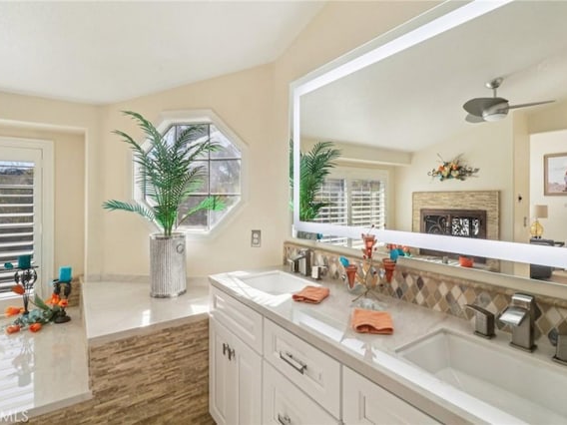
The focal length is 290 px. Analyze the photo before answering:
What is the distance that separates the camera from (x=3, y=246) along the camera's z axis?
260cm

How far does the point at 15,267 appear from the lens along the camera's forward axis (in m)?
2.56

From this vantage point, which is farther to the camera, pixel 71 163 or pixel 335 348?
pixel 71 163

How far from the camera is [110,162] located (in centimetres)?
275

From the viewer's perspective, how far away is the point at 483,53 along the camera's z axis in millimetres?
1117

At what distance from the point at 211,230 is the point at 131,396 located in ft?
4.12

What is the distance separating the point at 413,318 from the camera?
117 centimetres

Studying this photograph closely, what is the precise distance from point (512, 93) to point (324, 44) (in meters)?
1.20

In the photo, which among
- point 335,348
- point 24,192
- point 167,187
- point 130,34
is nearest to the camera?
point 335,348

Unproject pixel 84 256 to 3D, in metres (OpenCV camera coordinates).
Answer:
(-1.96, 0.44, 2.95)

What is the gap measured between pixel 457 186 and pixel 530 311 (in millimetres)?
534

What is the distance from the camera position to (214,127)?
8.64 feet

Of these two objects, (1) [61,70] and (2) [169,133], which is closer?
(1) [61,70]

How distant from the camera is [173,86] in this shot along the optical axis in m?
2.58

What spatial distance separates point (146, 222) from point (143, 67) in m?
1.28

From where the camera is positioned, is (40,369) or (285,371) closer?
(285,371)

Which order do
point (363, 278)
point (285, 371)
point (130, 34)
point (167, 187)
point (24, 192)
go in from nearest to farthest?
point (285, 371)
point (363, 278)
point (130, 34)
point (167, 187)
point (24, 192)

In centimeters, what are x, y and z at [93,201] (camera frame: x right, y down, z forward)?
(-174, -10, 274)

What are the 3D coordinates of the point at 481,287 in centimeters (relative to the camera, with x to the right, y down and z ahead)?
(76, 29, 110)

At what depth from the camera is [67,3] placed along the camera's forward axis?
1592mm

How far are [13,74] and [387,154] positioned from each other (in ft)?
8.66

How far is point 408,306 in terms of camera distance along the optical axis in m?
1.30

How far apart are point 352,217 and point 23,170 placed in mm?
2928
